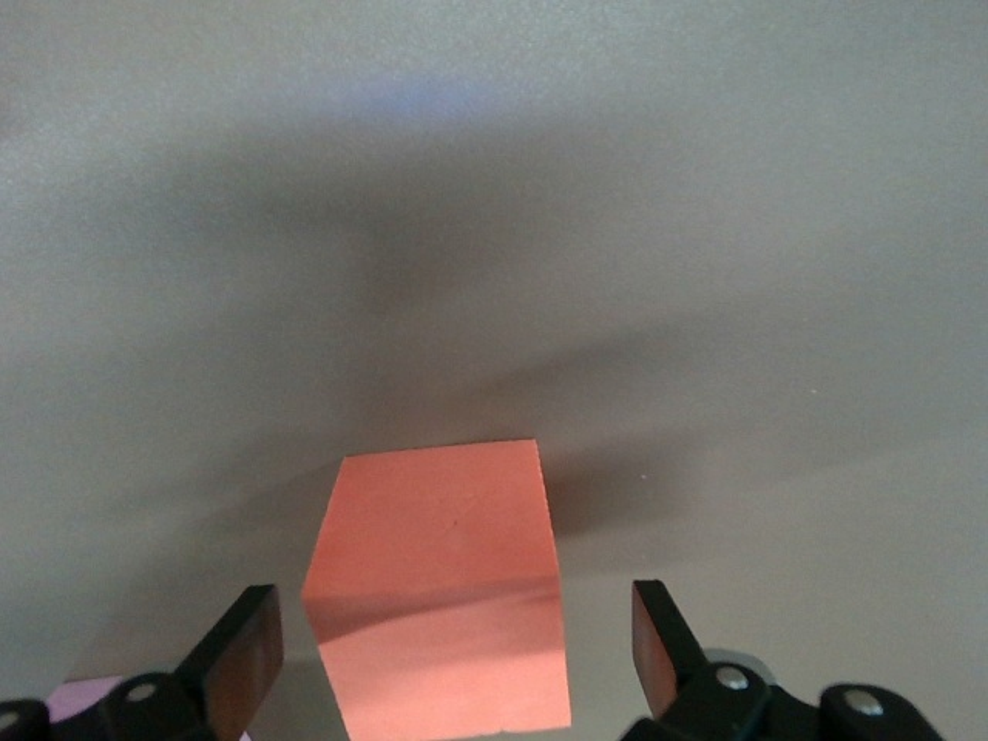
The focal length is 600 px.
The TCP must translate sideways to align with the orange block at pixel (440,596), by 0.1 inches left.
